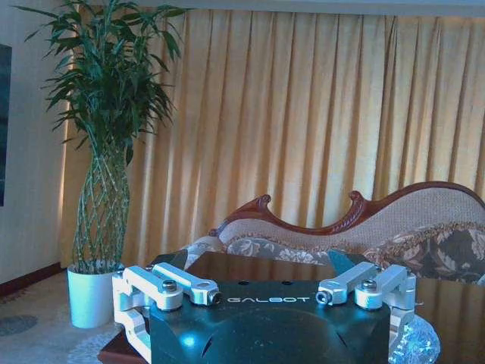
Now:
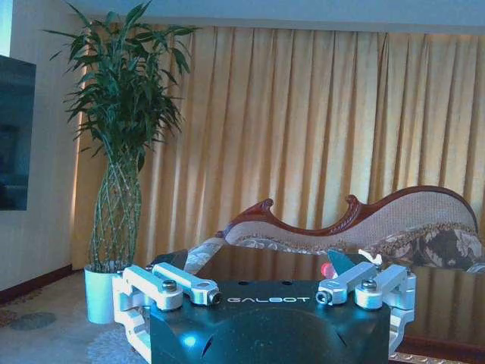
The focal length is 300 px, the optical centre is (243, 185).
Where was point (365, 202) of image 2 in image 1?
[370, 198]
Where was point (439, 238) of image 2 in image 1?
[453, 239]
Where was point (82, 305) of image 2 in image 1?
[66, 308]
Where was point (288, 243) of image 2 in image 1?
[286, 242]
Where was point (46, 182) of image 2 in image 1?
[30, 176]
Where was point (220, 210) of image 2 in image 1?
[216, 206]
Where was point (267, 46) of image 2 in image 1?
[265, 31]
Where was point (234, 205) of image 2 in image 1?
[230, 202]
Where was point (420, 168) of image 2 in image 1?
[429, 163]
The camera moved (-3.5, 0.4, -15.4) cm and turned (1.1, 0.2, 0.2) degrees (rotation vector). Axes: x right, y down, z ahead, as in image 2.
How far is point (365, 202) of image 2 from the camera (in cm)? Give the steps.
In image 1: (370, 198)
Lens distortion: small
With the camera's turn undone = (370, 198) rotated by (-1.1, -0.2, -0.2) degrees = (369, 203)
Shift in x = 369 - 365 = 4 px, too small to triangulate
Estimated depth ≈ 243.6 cm
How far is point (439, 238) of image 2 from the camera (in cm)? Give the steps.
In image 1: (453, 239)
Lens distortion: small
With the camera's turn undone = (453, 239) rotated by (-1.1, -0.2, -0.2) degrees = (452, 244)
Shift in x = 452 - 439 = 13 px
Pixels from centre = 452 - 243 = 209 px
Depth = (focal length · move right - pixels from centre · move ahead) / shift = (300 · (-3.5) - 209 · (-15.4)) / 13 = (-1050 - (-3218.6)) / 13 = 2168.6 / 13 = 166.8 cm
